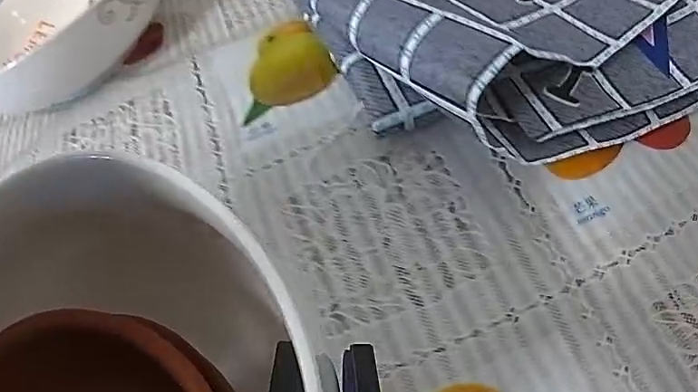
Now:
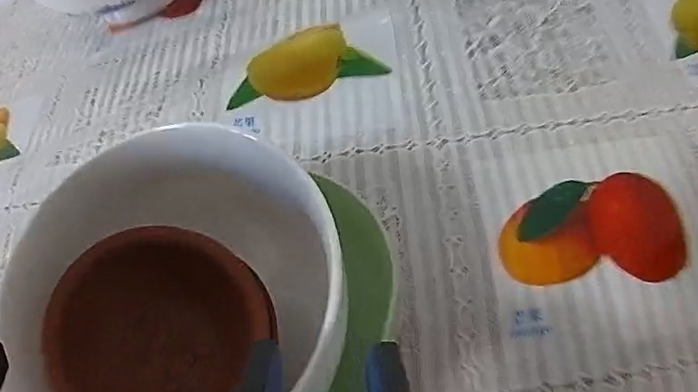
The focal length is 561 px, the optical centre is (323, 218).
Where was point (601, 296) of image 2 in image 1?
hidden
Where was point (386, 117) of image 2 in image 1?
hidden
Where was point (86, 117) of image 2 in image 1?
out of view
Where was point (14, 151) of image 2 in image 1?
out of view
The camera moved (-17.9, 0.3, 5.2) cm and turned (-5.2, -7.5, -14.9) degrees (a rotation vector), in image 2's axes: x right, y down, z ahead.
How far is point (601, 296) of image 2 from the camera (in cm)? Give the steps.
In image 1: hidden, so can't triangulate
Depth by eye ≈ 20.0 cm
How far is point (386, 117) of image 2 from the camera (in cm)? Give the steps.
In image 1: hidden, so can't triangulate
Depth by eye ≈ 27.4 cm
